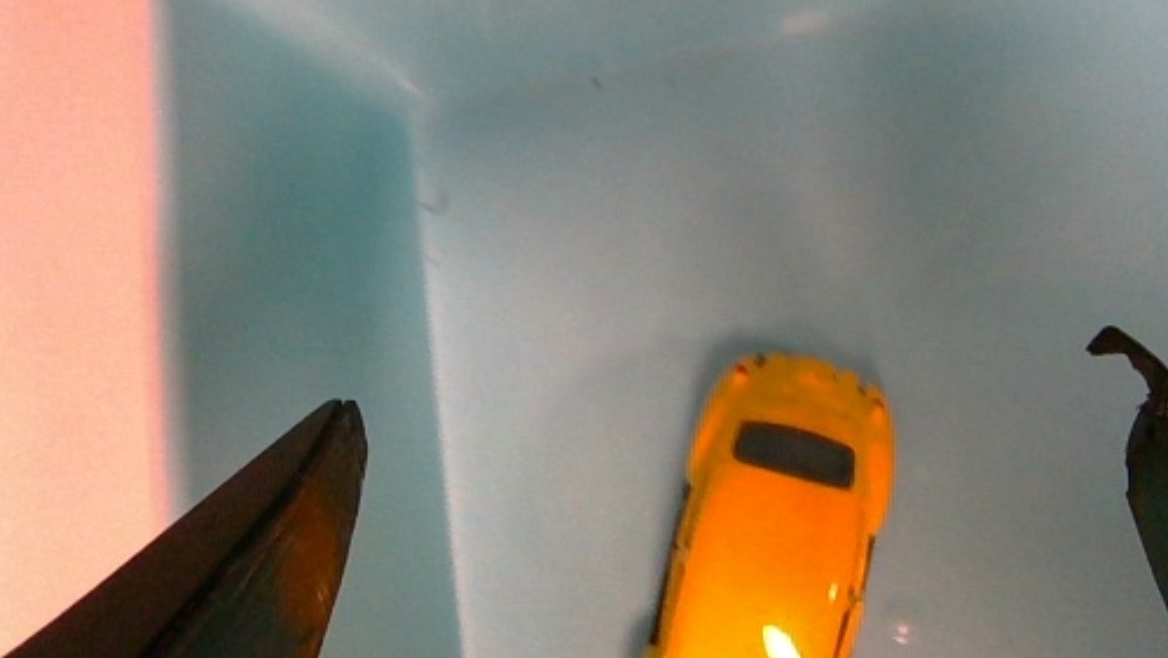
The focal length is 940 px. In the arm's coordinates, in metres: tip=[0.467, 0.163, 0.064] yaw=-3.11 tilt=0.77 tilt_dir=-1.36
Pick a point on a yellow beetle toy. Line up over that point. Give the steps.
Yellow beetle toy: pixel (764, 560)
Spot straight below the gripper: (756, 420)
Gap right in the picture ≈ 0.002 m
Gap up in the picture ≈ -0.029 m
Picture right, in the arm's axes = (cos(yaw), sin(yaw)) = (cos(-3.11), sin(-3.11)) = (-1.000, -0.032)
Picture up, in the arm's axes = (-sin(yaw), cos(yaw)) = (0.032, -1.000)
Move = gap right * picture right + gap up * picture up = 0.002 * (-1.000, -0.032) + (-0.029) * (0.032, -1.000) = (-0.003, 0.029) m
Goal = tip + move = (0.467, 0.163) + (-0.003, 0.029) = (0.464, 0.192) m
Distance to move = sqrt((-0.003)^2 + 0.029^2) = 0.029 m
Lined up before moving (within 0.02 m)? 0.029 >= 0.02, so no
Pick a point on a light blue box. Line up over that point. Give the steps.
Light blue box: pixel (829, 33)
Spot straight below the gripper: (756, 420)
Gap right in the picture ≈ 0.020 m
Gap up in the picture ≈ 0.101 m
Picture right, in the arm's axes = (cos(yaw), sin(yaw)) = (cos(-3.11), sin(-3.11)) = (-1.000, -0.032)
Picture up, in the arm's axes = (-sin(yaw), cos(yaw)) = (0.032, -1.000)
Move = gap right * picture right + gap up * picture up = 0.020 * (-1.000, -0.032) + 0.101 * (0.032, -1.000) = (-0.017, -0.102) m
Goal = tip + move = (0.467, 0.163) + (-0.017, -0.102) = (0.450, 0.061) m
Distance to move = sqrt((-0.017)^2 + (-0.102)^2) = 0.103 m
Lined up before moving (within 0.02 m)? 0.103 >= 0.02, so no
